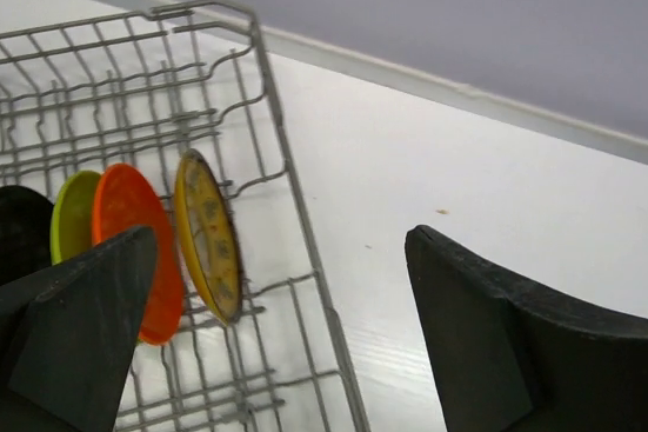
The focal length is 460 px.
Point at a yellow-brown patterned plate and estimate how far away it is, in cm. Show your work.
Pixel: (209, 237)
Edges: (184, 154), (230, 322)
Apparent size = √((230 - 184)² + (322 - 154)²) = 174 px
True size ≈ 14.1 cm
Distance from the camera = focal length × true size / apparent size = 460 × 14.1 / 174 = 37.3 cm
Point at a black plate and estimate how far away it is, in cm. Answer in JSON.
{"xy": [2, 238], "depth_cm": 33.5}
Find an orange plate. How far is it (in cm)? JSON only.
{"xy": [131, 195], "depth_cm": 37.4}
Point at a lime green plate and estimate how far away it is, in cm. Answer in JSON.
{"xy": [71, 212], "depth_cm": 32.6}
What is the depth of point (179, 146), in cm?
48.1
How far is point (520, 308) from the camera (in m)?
0.078
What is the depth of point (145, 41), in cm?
51.8
